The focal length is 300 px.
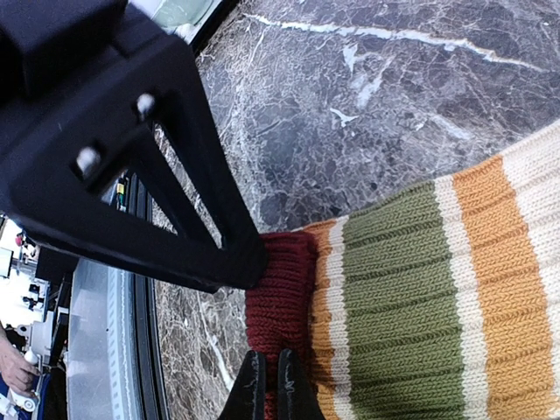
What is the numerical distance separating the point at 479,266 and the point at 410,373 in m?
0.032

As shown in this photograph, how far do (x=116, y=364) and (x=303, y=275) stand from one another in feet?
0.781

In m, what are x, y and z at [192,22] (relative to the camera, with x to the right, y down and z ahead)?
(-0.117, -0.277, 0.372)

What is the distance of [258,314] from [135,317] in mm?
186

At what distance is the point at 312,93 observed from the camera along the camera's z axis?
5.47 inches

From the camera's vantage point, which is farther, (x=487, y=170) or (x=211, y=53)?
(x=211, y=53)

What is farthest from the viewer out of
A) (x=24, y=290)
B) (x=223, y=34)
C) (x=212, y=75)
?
(x=24, y=290)

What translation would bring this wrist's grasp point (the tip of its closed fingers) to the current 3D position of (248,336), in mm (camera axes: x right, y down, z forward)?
(-9, -9, 3)

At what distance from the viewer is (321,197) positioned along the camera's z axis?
116 millimetres

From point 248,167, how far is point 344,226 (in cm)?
8.0

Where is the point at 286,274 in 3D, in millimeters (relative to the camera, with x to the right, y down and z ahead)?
(5, 21, 98)

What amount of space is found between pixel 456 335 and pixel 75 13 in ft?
0.385

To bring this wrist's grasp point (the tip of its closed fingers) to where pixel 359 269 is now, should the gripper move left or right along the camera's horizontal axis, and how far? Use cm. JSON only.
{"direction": "right", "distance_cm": 2.6}

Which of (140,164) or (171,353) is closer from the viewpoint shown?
(140,164)

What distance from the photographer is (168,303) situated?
0.188 metres

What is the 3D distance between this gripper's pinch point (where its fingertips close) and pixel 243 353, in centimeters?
3.2

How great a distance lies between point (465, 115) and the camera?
0.079m

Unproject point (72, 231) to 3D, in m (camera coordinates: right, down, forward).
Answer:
(-0.042, 0.004, 0.053)

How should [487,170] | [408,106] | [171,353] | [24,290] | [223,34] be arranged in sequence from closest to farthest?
[487,170], [408,106], [171,353], [223,34], [24,290]

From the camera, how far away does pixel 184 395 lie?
145mm

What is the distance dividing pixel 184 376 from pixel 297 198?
0.121m

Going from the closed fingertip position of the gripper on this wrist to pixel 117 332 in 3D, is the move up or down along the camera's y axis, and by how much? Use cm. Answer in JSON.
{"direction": "down", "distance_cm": 6.5}

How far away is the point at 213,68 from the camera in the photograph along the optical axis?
0.264 metres

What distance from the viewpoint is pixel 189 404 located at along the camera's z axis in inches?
5.47

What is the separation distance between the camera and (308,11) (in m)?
0.168

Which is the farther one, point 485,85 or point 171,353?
point 171,353

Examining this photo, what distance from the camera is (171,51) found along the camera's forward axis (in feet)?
0.232
